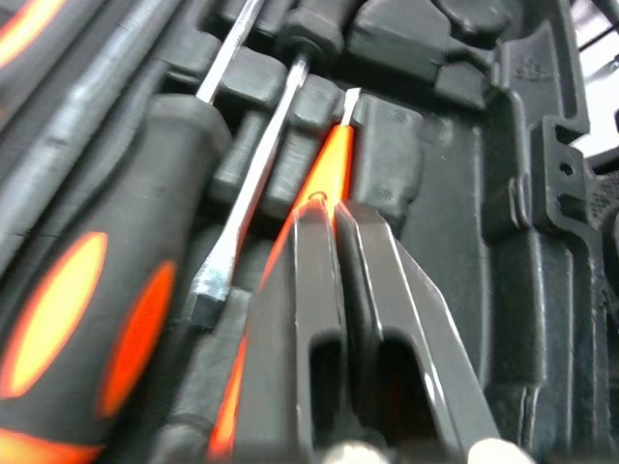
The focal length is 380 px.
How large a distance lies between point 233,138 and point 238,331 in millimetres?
58

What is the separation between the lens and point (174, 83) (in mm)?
116

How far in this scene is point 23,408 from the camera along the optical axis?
6.3cm

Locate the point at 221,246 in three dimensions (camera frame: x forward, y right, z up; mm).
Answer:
(95, -22, -4)

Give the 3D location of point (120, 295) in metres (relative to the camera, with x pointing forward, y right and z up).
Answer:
(0.075, -0.038, -0.013)

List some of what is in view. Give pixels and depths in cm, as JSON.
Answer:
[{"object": "small orange screwdriver", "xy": [332, 162], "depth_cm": 11.0}]

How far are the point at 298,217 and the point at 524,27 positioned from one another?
15.8 centimetres

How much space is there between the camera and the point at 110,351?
7.2 cm

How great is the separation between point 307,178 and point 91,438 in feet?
0.26

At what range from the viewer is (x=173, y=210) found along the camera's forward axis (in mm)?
91

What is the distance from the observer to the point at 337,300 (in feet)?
0.20

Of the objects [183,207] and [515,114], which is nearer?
[183,207]

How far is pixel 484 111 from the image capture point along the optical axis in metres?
0.14

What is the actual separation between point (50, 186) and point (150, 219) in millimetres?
29

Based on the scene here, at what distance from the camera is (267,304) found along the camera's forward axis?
6.3 centimetres

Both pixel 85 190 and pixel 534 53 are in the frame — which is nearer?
pixel 85 190

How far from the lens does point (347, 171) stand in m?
0.11

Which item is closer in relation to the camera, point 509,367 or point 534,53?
point 509,367
